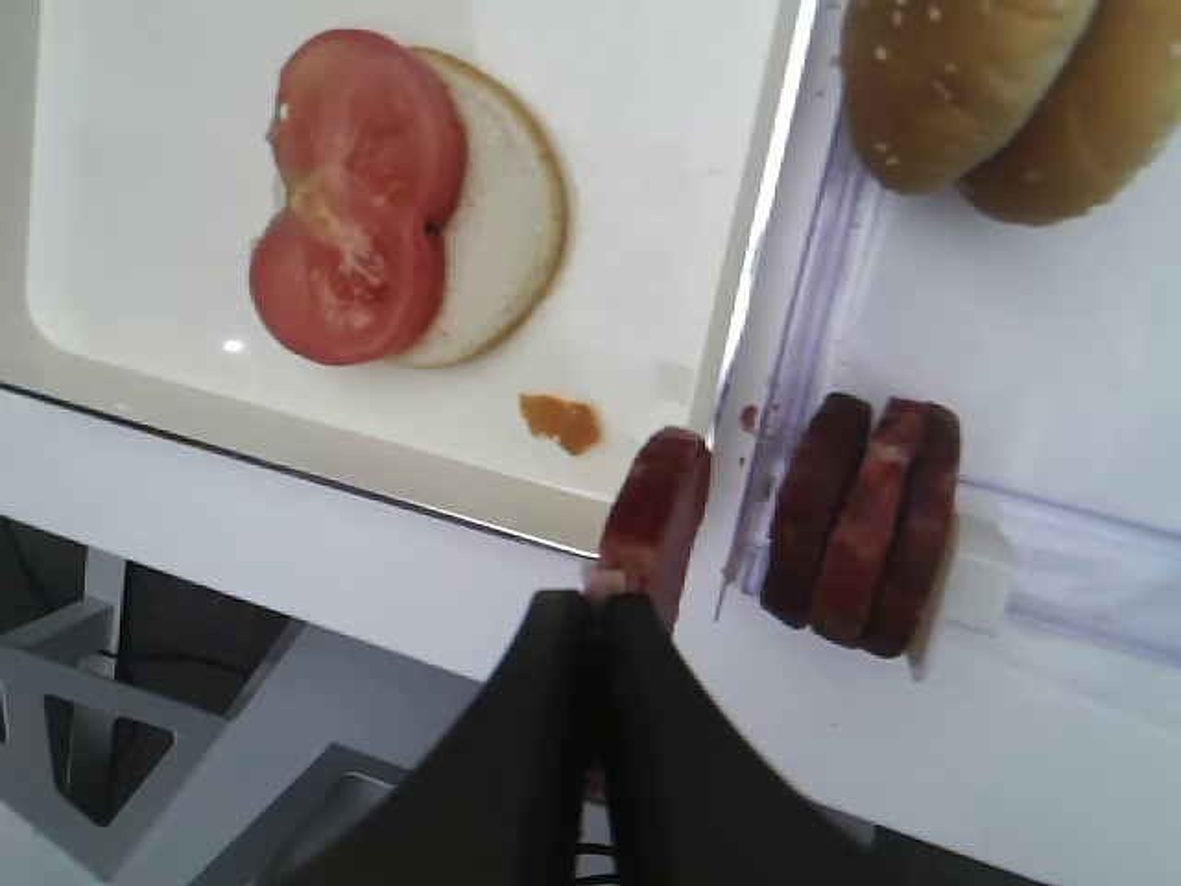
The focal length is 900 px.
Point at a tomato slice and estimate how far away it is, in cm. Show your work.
Position in the image: (345, 294)
Endpoints: (251, 287), (441, 290)
Size in pixels = sqrt((441 - 251)**2 + (290 - 287)**2) = 190 px
True size ~ 5.7 cm
Depth = focal length * true size / size in pixels = 900 * 5.7 / 190 = 27.0 cm
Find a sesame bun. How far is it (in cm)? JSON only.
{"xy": [945, 74], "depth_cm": 15.8}
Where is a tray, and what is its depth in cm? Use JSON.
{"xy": [137, 102], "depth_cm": 28.8}
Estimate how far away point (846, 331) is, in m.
0.25
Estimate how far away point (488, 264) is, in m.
0.25
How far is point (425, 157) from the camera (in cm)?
24.1
